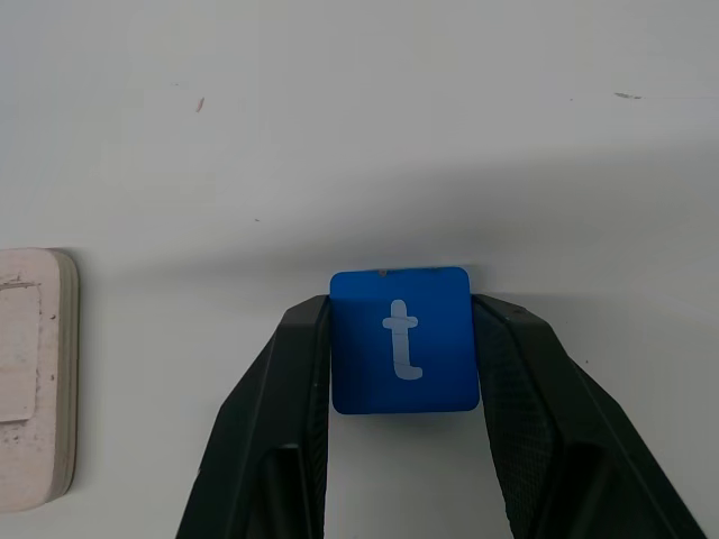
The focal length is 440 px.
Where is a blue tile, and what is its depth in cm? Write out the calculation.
Pixel: (402, 334)
Edges: (400, 270), (406, 411)
Size in the image = sqrt((406 - 400)^2 + (411 - 270)^2) = 141 px
Real size: about 2.8 cm
Depth = focal length * real size / size in the image = 440 * 2.8 / 141 = 8.7 cm
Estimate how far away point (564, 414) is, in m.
0.06
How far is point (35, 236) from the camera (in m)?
0.10
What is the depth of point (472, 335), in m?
0.09
